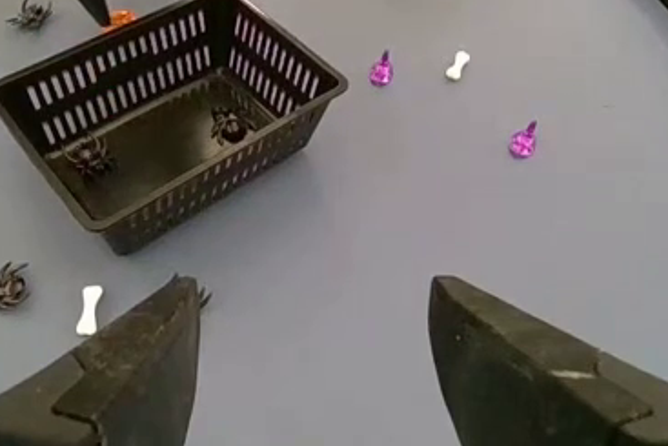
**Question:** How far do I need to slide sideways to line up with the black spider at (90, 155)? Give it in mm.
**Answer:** 108 millimeters left

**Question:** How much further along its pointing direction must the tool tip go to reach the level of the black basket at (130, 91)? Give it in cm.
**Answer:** 25.4 centimeters

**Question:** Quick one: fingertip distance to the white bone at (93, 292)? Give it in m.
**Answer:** 0.204 meters

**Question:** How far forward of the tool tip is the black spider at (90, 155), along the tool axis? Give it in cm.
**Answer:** 23.1 centimeters

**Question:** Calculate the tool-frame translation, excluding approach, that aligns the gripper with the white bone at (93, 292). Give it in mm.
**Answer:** 92 millimeters left, then 85 millimeters down

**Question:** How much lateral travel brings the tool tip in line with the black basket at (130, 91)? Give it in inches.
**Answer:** 3.4 inches left

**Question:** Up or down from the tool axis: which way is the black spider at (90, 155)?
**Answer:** down

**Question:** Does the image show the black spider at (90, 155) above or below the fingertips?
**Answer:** above

